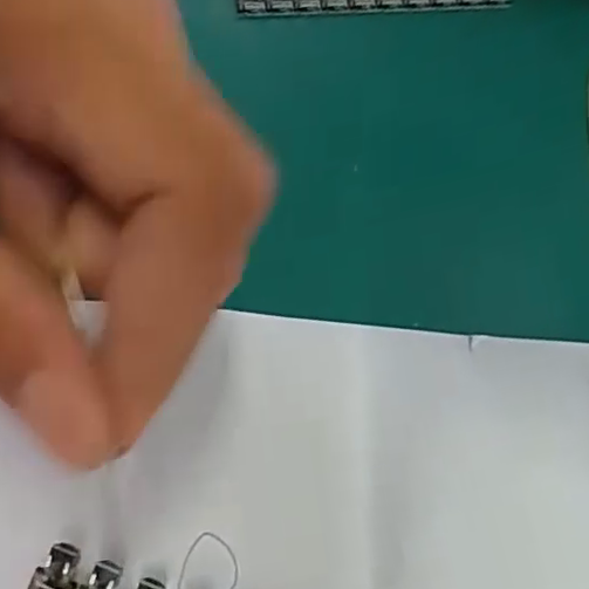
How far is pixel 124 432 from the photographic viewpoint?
4.16 inches

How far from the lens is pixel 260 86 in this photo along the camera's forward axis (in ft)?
0.988

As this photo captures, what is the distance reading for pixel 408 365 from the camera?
0.204 m

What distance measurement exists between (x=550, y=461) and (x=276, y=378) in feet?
0.254

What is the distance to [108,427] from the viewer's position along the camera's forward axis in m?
0.104

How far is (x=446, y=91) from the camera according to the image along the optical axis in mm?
311

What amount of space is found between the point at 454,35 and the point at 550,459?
17.7 cm

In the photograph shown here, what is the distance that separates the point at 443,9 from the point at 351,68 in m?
0.042

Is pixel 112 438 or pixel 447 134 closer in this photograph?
pixel 112 438

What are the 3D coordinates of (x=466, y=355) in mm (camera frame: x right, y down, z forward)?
(49, 17, 207)

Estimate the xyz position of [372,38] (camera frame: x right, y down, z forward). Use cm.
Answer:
(3.1, -10.5, 28.8)

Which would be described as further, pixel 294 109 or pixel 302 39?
pixel 294 109

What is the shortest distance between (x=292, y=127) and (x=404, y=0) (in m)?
0.071

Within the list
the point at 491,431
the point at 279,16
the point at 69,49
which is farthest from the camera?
the point at 279,16

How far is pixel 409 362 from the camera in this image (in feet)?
0.670

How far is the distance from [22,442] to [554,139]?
0.264m

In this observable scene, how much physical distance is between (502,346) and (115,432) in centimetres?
13.8

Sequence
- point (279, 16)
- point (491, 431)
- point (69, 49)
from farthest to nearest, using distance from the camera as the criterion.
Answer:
point (279, 16), point (491, 431), point (69, 49)

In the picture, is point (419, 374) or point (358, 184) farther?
point (358, 184)

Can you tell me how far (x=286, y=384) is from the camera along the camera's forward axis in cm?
19.4

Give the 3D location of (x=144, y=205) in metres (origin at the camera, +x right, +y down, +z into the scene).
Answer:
(-0.021, -0.012, 0.094)

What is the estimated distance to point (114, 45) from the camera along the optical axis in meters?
0.095

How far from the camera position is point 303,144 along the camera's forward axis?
32.6cm
